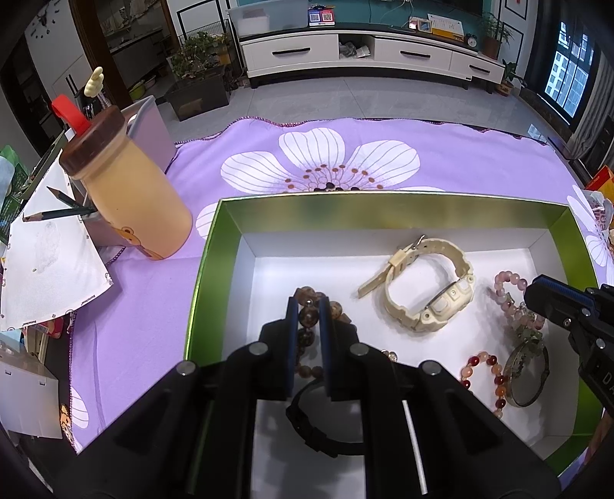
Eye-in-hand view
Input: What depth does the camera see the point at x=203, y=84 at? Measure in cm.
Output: 110
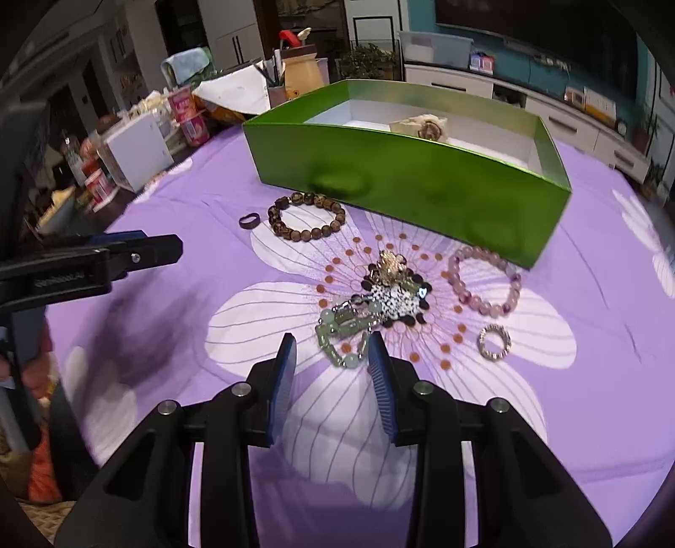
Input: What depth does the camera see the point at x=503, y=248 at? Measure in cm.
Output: 16
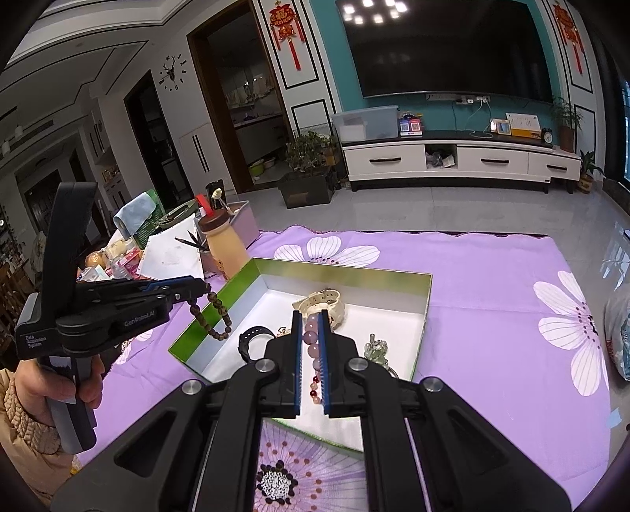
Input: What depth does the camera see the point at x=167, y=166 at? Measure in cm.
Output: 342
